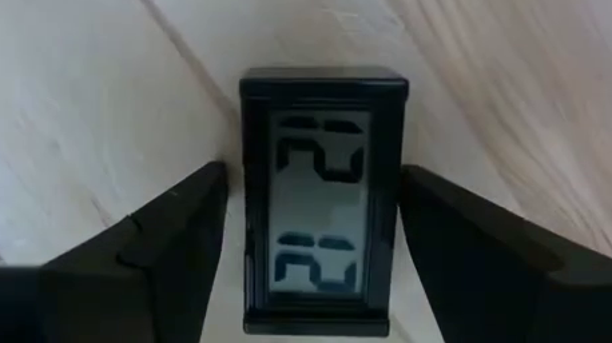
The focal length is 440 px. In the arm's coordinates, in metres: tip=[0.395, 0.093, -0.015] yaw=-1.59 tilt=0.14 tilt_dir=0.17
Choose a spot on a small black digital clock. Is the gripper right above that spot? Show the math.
Small black digital clock: at (325, 198)
Where the gripper would land: (314, 182)
Offset right in the picture ≈ 0.002 m
Offset up in the picture ≈ 0.000 m
Picture right, in the arm's axes = (cos(yaw), sin(yaw)) = (cos(-1.59), sin(-1.59)) = (-0.019, -1.000)
Picture up, in the arm's axes = (-sin(yaw), cos(yaw)) = (1.000, -0.019)
Move = offset right × picture right + offset up × picture up = 0.002 × (-0.019, -1.000) + 0.000 × (1.000, -0.019) = (0.000, -0.002) m
Target = tip + move = (0.395, 0.093) + (0.000, -0.002) = (0.395, 0.091) m
Distance to move = √(0.000² + (-0.002)²) = 0.002 m
Lined up (within 0.02 m)? 0.002 < 0.02, so yes
